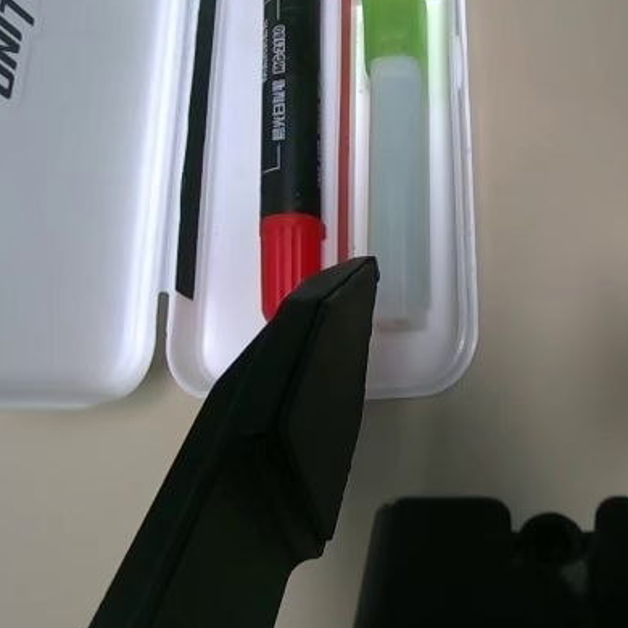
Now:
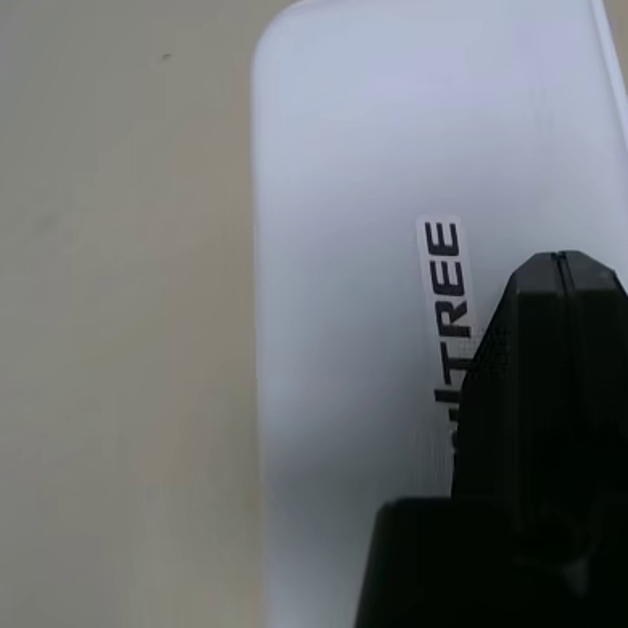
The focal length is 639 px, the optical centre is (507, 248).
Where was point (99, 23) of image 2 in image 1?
out of view
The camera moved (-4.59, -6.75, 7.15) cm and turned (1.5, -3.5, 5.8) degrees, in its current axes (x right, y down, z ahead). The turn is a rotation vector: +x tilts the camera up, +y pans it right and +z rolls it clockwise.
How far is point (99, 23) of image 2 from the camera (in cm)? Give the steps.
Match in image 1: out of view, so can't triangulate
Estimated depth: about 18.5 cm
